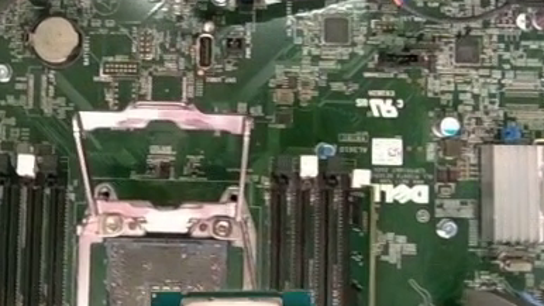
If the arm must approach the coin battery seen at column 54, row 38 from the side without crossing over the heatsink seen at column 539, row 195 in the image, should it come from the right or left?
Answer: left
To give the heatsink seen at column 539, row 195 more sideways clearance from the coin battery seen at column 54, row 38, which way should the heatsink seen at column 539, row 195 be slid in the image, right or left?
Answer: right
